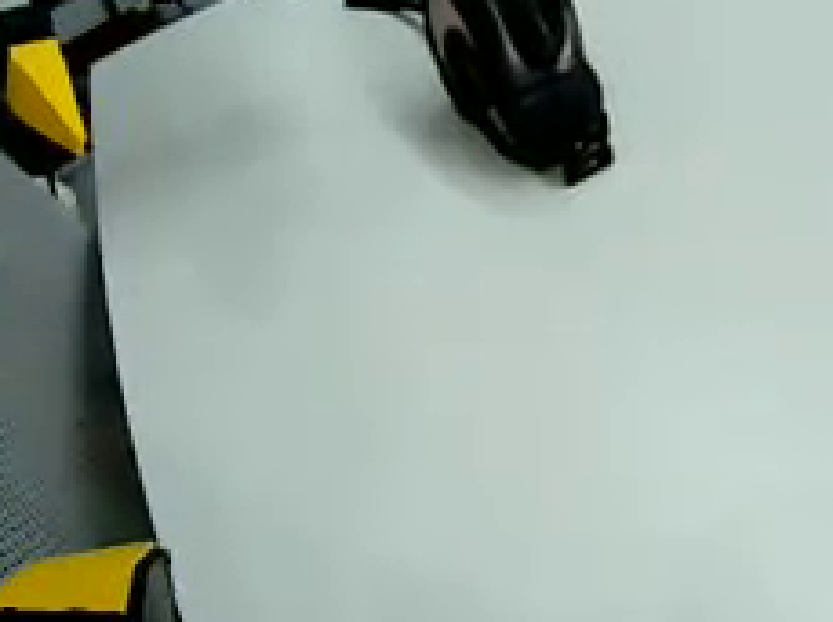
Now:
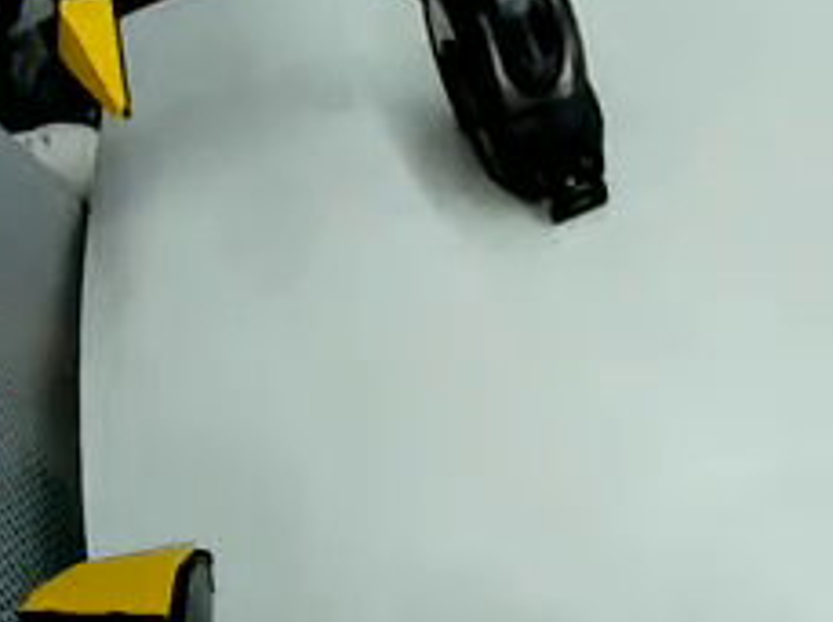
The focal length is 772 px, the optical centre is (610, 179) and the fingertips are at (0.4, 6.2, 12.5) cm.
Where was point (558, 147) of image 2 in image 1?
[564, 115]
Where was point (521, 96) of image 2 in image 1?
[529, 71]
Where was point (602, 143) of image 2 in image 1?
[603, 108]
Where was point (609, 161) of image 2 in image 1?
[611, 125]
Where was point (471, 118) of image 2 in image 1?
[478, 100]
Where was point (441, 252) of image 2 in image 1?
[459, 225]
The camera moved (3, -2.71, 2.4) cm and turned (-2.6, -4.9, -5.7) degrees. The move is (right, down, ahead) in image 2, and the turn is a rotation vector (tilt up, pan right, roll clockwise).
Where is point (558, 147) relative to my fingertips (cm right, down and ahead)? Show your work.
In image 1: (564, 115)
Lens distortion: small
Corrected for the turn = (564, 115) rotated by (2.6, 4.9, 5.7) degrees = (638, 79)
Parallax in x = 638 − 558 = 80 px
Pixels from centre = 638 − 610 = 28 px
Depth = (focal length × move right − pixels from centre × move ahead) / parallax = (772 × 3 − 28 × 2.4) / 80 = (2316 − 67.2) / 80 = 2248.8 / 80 = 28.1 cm
Right of the camera = (x − centre x) × depth / focal length = (558 − 610) × 28.1 / 772 = -1.9 cm
Down from the camera = (y − centre y) × depth / focal length = (147 − 179) × 28.1 / 772 = -1.2 cm
From the fingertips = (right, down, depth) − fingertips = (-1.9, -1.2, 28.1) − (0.4, 6.2, 12.5) = (-2.3, -7.4, 15.6) cm
Between the fingers? no
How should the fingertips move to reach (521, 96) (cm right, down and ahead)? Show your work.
In image 1: (529, 71)
Lens distortion: small
Corrected for the turn = (529, 71) rotated by (2.6, 4.9, 5.7) degrees = (608, 31)
Parallax in x = 608 − 521 = 87 px
Pixels from centre = 608 − 610 = -2 px
Depth = (focal length × move right − pixels from centre × move ahead) / parallax = (772 × 3 − (-2) × 2.4) / 87 = (2316 − (-4.8)) / 87 = 2320.8 / 87 = 26.7 cm
Right of the camera = (x − centre x) × depth / focal length = (521 − 610) × 26.7 / 772 = -3.1 cm
Down from the camera = (y − centre y) × depth / focal length = (96 − 179) × 26.7 / 772 = -2.9 cm
From the fingertips = (right, down, depth) − fingertips = (-3.1, -2.9, 26.7) − (0.4, 6.2, 12.5) = (-3.5, -9.1, 14.2) cm
Between the fingers? no
